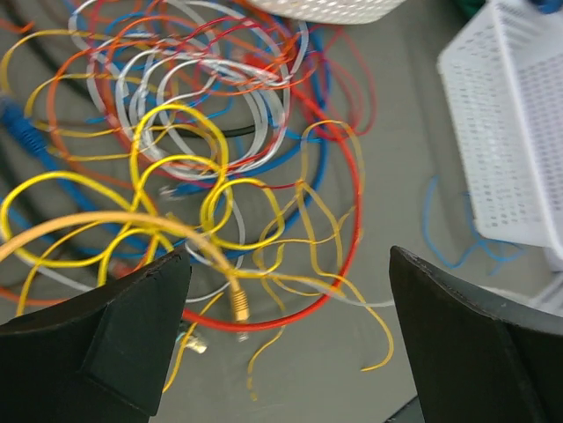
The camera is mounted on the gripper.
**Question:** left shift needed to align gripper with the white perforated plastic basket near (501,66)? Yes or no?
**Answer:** no

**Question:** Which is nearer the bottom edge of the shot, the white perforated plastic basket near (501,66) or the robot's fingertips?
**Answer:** The robot's fingertips.

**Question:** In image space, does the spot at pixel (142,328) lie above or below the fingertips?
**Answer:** Below.

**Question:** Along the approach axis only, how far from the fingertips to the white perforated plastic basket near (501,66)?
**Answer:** About 31.2 centimetres.

